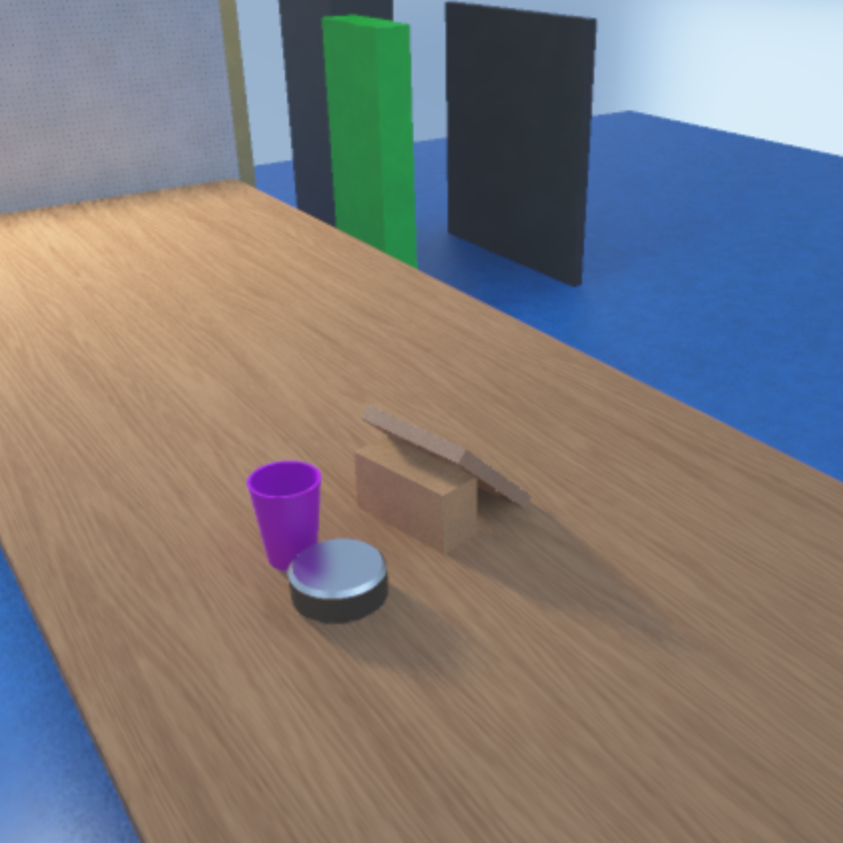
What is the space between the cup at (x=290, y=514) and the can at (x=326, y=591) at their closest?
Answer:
About 1 centimetre
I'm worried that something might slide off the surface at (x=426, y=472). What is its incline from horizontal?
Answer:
About 1°
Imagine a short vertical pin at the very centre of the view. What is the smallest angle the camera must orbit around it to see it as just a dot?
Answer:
About 63°
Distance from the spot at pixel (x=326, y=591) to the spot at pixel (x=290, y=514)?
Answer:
About 8 centimetres
